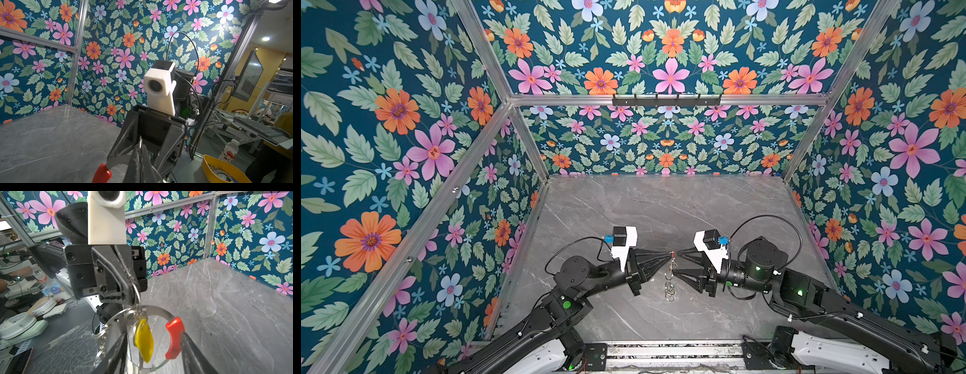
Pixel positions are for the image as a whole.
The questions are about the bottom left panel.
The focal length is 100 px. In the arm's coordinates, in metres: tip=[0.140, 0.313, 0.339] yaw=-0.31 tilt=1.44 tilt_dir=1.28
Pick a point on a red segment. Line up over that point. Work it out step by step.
Red segment: at (174, 336)
Spot straight below the gripper: (152, 338)
Error right in the image ≈ 0.020 m
Error up in the image ≈ 0.003 m
Image right, in the arm's axes = (cos(yaw), sin(yaw)) = (cos(-0.31), sin(-0.31)) = (0.952, -0.305)
Image up, in the arm's axes = (-sin(yaw), cos(yaw)) = (0.305, 0.952)
Move = error right * image right + error up * image up = 0.020 * (0.952, -0.305) + 0.003 * (0.305, 0.952) = (0.020, -0.003) m
New position = tip + move = (0.140, 0.313) + (0.020, -0.003) = (0.160, 0.310) m
Distance to move = sqrt(0.020^2 + (-0.003)^2) = 0.02022 m
Lined up to begin with (within 0.02 m)? 0.02022 >= 0.02, so no
